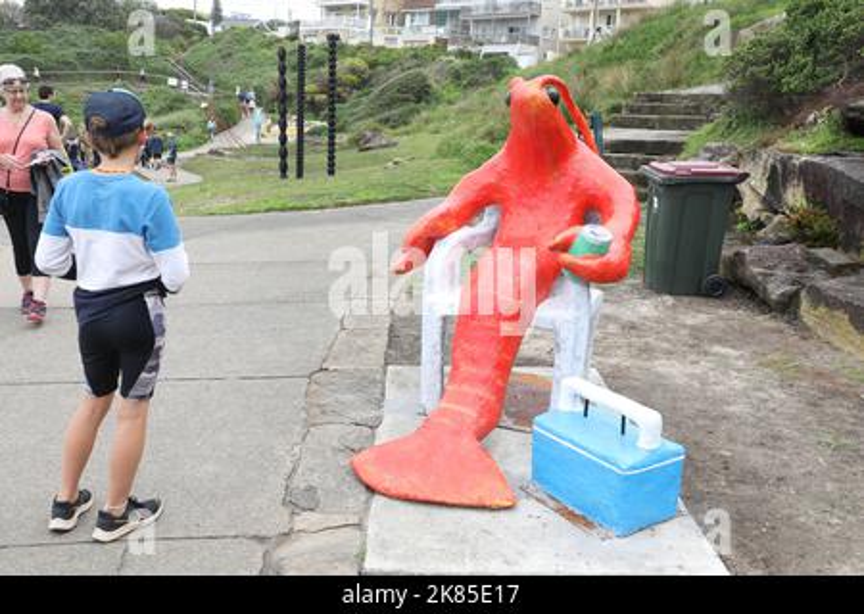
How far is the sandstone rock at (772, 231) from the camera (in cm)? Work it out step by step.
Opposite edges: (756, 233), (793, 233)
True span ≈ 31.2 cm
Span in the image = 793 − 756 = 37 px
Focal length ≈ 850 px
Depth = focal length × true span / span in the image = 850 × 31.2 / 37 = 716.8 cm
